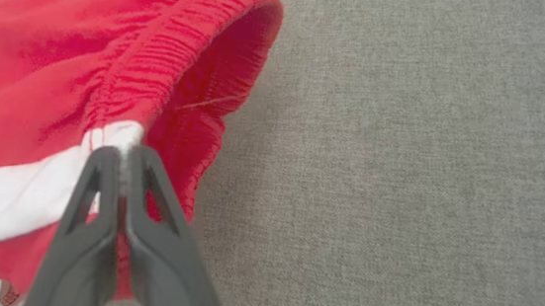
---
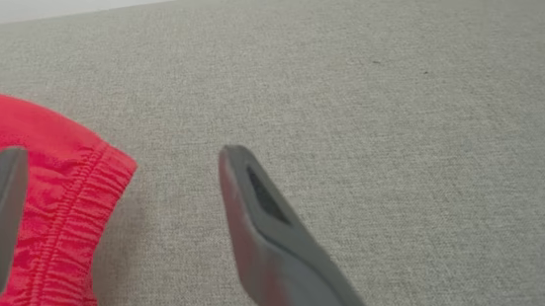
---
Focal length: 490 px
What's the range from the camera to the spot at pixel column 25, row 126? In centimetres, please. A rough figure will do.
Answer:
17 centimetres
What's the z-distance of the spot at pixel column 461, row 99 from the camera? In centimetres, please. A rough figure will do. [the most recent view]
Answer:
30 centimetres
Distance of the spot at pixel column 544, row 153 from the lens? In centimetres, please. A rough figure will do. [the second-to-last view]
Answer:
20 centimetres
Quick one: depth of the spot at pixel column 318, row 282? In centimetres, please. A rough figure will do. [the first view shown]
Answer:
18 centimetres
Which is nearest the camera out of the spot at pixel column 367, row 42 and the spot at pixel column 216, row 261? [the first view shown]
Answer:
the spot at pixel column 216, row 261
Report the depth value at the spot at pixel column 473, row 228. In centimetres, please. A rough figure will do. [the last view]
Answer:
23 centimetres
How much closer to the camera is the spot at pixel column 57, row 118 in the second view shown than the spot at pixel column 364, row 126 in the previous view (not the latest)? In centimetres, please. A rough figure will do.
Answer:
4 centimetres
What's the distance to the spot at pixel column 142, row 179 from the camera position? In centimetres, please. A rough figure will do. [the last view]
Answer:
24 centimetres
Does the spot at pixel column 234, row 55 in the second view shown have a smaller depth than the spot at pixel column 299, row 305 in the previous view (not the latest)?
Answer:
nope
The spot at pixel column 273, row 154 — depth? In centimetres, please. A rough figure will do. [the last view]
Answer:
25 centimetres
